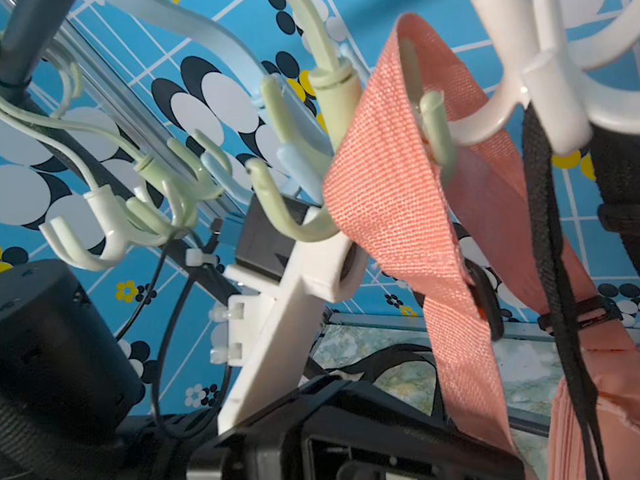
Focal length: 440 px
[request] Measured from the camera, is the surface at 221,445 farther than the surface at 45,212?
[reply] No.
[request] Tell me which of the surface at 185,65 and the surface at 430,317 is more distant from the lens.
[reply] surface at 185,65
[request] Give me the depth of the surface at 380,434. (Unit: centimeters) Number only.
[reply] 16.2
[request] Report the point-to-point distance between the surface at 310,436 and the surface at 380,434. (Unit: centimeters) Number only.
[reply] 2.6
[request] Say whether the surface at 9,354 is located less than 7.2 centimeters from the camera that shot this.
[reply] No.
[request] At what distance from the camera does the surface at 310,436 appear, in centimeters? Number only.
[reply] 16.0
